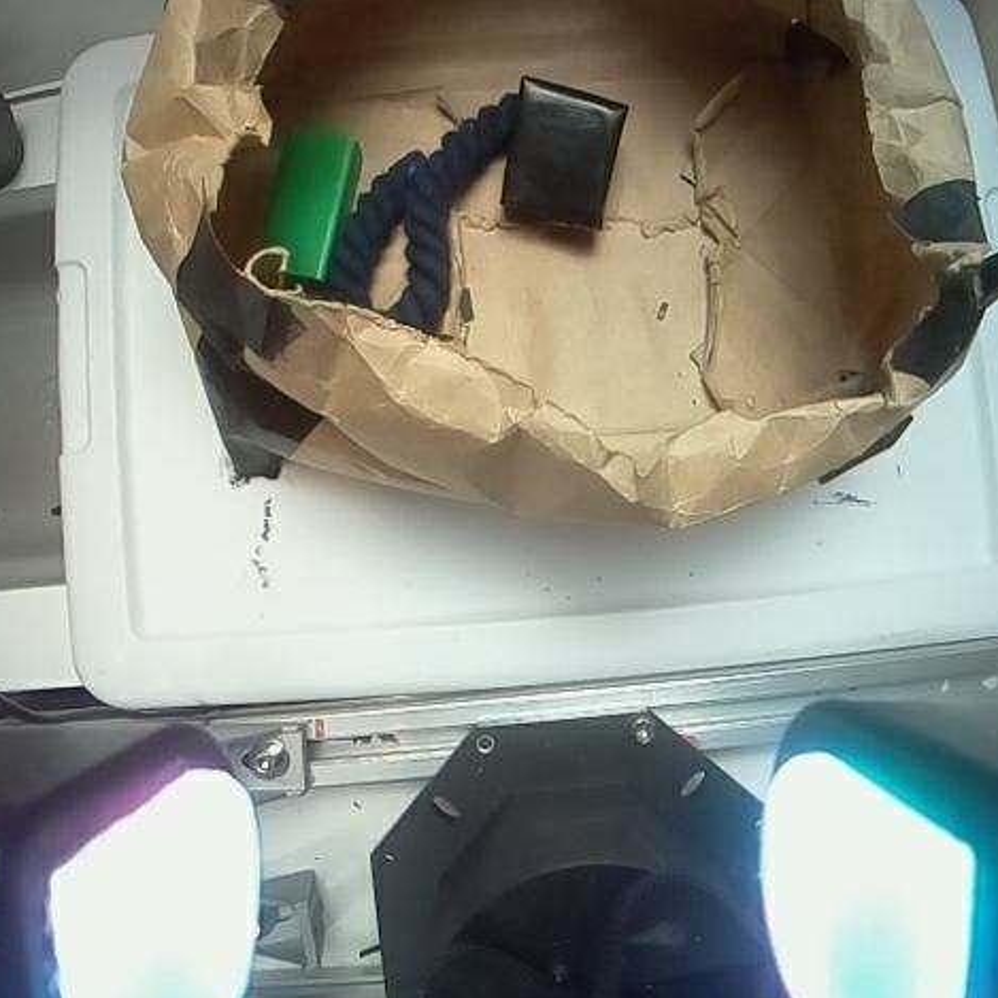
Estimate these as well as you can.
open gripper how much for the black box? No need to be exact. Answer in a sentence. It's about 0.04 m across.
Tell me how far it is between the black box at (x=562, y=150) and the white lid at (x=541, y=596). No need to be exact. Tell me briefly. Approximately 0.17 m.
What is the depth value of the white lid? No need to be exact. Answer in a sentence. I'd estimate 0.28 m.
